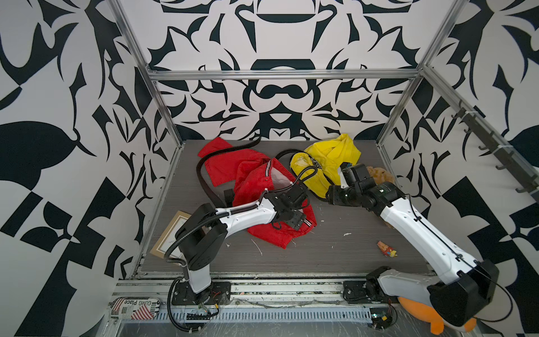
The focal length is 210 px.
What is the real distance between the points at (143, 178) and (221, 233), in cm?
67.5
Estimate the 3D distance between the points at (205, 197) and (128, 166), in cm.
32.2
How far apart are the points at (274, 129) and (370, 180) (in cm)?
70.6
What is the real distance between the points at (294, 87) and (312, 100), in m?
0.116
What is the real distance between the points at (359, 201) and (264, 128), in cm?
74.2
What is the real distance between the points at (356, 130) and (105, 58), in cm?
117.8
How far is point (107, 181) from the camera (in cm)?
74.1
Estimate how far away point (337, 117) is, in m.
1.151
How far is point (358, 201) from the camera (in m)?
0.608
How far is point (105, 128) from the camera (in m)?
0.718
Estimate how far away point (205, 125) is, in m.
1.179
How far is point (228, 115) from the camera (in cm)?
113.2
